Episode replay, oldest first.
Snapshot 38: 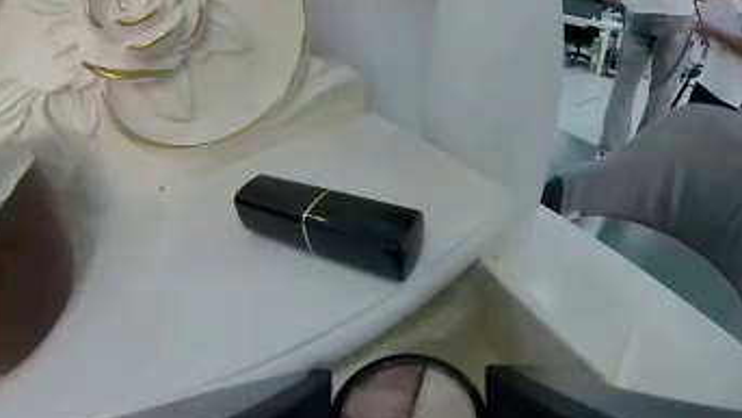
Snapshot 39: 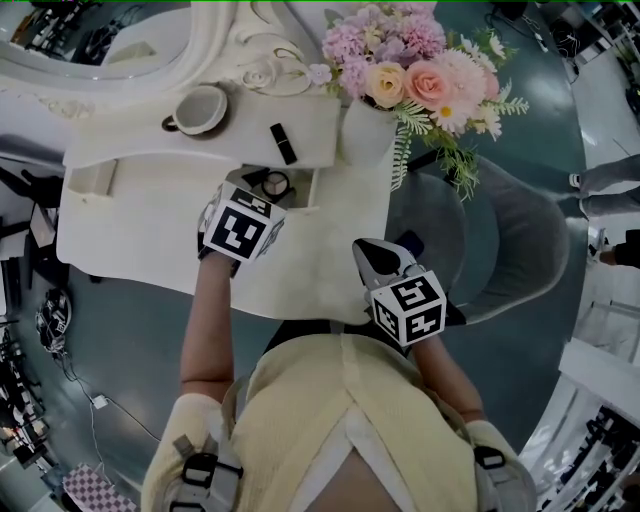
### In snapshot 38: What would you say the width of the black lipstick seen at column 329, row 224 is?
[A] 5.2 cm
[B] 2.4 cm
B

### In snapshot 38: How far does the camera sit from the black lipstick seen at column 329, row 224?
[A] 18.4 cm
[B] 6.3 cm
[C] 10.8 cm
C

